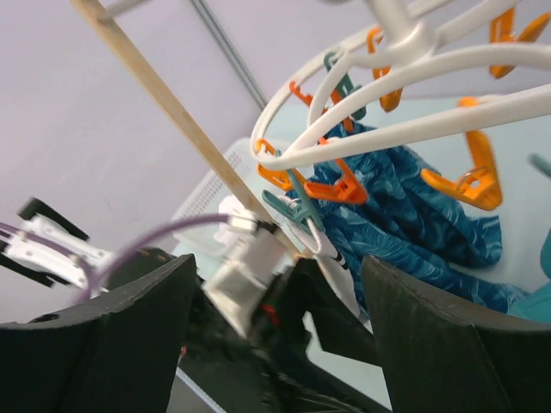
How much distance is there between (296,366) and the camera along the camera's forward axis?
0.793 feet

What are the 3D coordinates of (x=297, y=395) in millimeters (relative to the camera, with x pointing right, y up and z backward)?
(19, -143, -249)

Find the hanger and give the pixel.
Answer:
[405, 34]

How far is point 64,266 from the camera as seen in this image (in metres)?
0.382

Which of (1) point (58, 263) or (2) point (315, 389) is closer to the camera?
(2) point (315, 389)

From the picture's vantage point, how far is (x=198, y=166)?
3.501 feet

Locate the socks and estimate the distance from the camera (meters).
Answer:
[334,268], 0.301 meters

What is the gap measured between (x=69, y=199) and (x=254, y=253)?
2.592 feet

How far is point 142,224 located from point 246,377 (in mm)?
825

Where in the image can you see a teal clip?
(288, 211)

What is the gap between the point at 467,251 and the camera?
481 mm

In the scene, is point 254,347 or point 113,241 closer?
point 254,347

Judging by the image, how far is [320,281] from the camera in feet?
0.929

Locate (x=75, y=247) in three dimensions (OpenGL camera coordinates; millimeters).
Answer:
(-224, -49, -385)

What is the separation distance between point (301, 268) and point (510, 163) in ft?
1.698

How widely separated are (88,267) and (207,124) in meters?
0.739

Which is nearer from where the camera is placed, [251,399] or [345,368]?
[251,399]

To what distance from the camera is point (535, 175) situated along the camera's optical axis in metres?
0.551

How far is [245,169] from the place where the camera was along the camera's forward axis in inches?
37.27

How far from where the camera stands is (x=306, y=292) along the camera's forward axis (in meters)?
0.289
